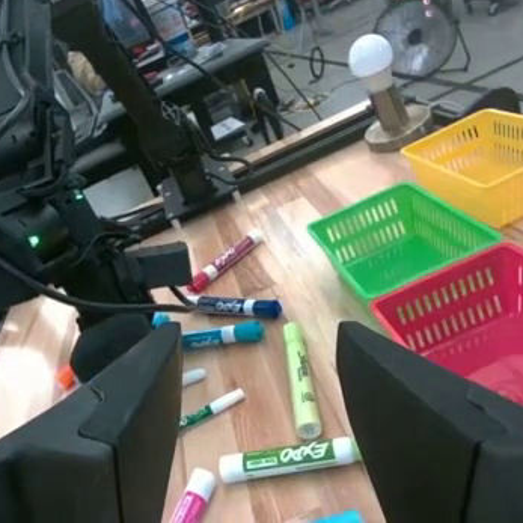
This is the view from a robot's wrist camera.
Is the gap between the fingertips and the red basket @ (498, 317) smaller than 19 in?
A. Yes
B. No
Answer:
A
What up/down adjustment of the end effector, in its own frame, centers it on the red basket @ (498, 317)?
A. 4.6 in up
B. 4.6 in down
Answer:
B
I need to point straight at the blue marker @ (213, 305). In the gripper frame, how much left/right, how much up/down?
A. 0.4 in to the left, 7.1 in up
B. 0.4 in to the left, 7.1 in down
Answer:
B
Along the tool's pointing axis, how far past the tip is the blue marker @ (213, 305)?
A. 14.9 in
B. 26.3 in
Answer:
A
